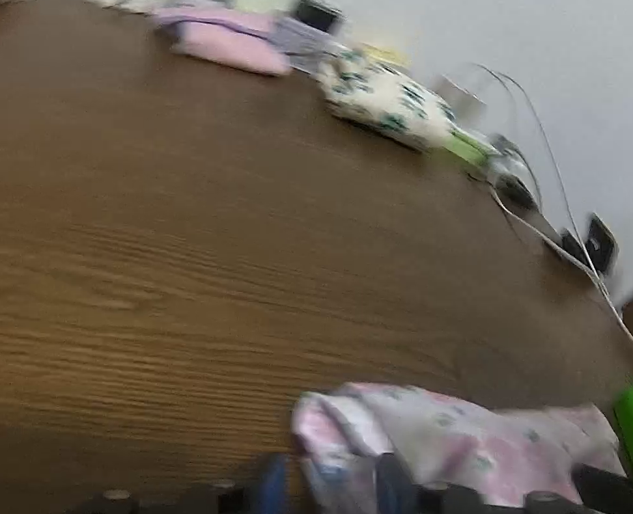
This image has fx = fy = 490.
**Which is closest to the camera between the spot at pixel column 237, row 129 and the spot at pixel column 28, row 380?
(1) the spot at pixel column 28, row 380
(2) the spot at pixel column 237, row 129**
1

**Which one's further back, the spot at pixel column 315, row 77 or the spot at pixel column 161, row 483?
(1) the spot at pixel column 315, row 77
(2) the spot at pixel column 161, row 483**
1

**hey which is further back, the spot at pixel column 447, row 2 or the spot at pixel column 309, row 371
(1) the spot at pixel column 447, row 2
(2) the spot at pixel column 309, row 371**
1

**Estimate the real-world distance between the spot at pixel column 28, row 380 and the spot at pixel column 315, row 77.
(1) 651 mm
(2) 2501 mm
(3) 1276 mm
(4) 4903 mm**
1

**what is distance of the spot at pixel column 322, row 277 to the camera
(1) 1000 mm
(2) 595 mm
(3) 355 mm**
3

